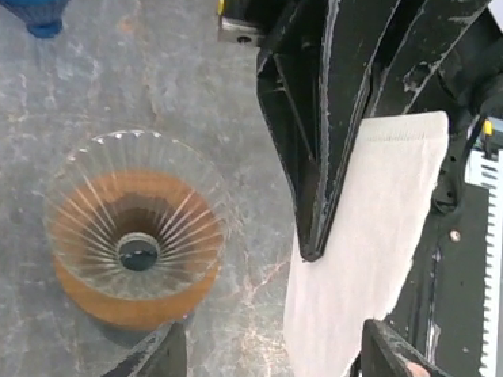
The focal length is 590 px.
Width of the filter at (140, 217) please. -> 9.6cm
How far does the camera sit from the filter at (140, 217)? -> 35.7cm
